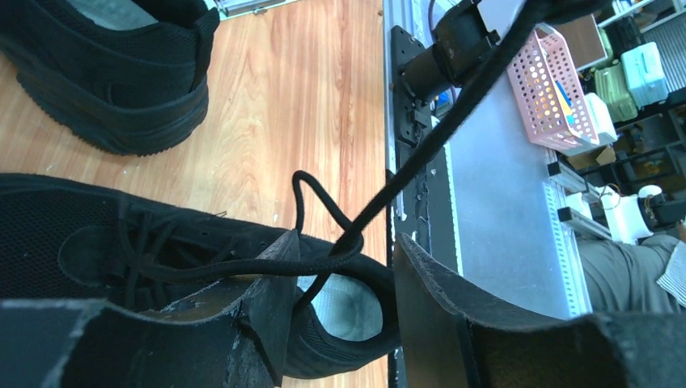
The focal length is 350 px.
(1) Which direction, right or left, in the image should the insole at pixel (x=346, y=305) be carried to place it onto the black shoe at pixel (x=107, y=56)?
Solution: left
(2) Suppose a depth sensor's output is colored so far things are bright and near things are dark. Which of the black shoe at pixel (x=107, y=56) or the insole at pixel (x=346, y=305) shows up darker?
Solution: the black shoe
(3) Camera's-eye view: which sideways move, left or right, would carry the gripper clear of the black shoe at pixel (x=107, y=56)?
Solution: right
